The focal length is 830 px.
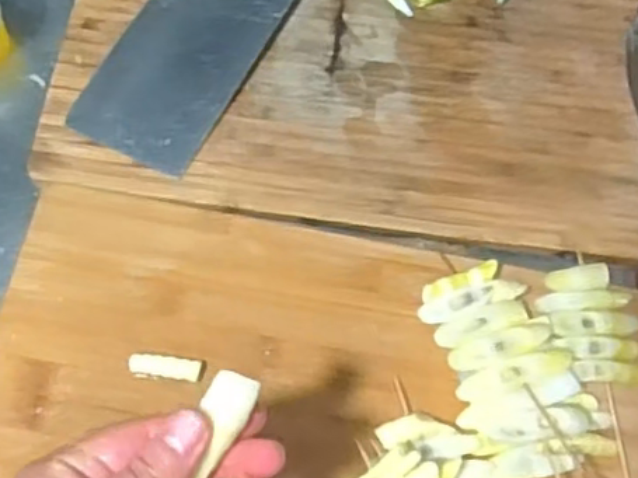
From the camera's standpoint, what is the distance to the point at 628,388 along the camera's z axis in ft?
1.59

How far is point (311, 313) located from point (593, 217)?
0.623 ft

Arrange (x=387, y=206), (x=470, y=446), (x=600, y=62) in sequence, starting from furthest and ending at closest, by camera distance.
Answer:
1. (x=600, y=62)
2. (x=387, y=206)
3. (x=470, y=446)

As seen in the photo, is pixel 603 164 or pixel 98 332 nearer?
pixel 98 332

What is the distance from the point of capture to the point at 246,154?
1.751 ft

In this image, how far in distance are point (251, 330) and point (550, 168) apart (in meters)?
0.22

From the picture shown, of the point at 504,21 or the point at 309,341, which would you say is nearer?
the point at 309,341

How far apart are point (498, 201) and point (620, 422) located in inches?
5.89

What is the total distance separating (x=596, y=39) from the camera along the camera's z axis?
0.58 meters

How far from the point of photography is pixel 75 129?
0.53m

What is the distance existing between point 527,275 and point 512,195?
5.9cm

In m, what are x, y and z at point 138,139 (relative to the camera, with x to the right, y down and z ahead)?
(-0.117, -0.064, 0.529)

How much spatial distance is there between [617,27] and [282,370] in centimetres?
34.0

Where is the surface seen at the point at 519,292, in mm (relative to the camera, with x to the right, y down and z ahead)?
(118, 31, 493)

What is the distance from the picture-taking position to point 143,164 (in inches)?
20.81

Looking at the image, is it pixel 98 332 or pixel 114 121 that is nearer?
pixel 98 332

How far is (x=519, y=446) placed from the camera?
45.6 centimetres

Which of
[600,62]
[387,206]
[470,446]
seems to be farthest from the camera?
[600,62]

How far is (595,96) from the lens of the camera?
55.8 cm

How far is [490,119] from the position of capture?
0.55 m

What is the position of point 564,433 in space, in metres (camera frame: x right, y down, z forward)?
(0.132, 0.105, 0.454)

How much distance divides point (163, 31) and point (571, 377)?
0.34 m

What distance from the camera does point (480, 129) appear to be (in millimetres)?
552
